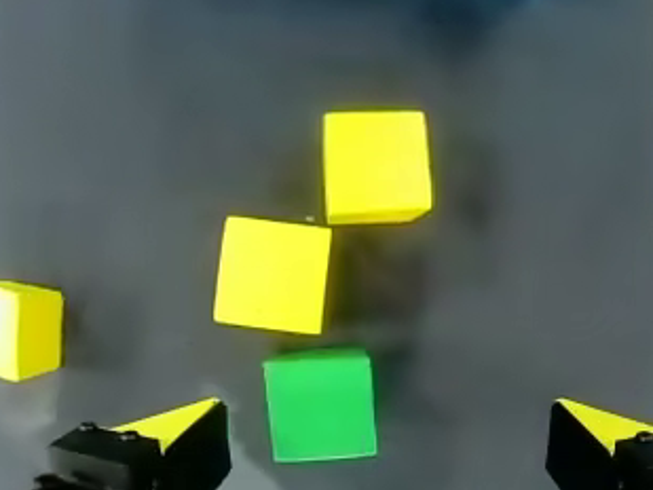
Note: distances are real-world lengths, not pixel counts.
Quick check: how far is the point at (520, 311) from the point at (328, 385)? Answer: 7.2 cm.
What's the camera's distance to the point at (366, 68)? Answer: 15.0 cm.
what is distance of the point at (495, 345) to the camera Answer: 14.0 cm.
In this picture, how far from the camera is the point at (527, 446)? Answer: 13.6 cm.
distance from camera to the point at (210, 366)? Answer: 14.1 cm.
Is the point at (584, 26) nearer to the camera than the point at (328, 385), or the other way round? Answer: The point at (328, 385).
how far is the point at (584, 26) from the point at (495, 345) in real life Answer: 13.9 cm.
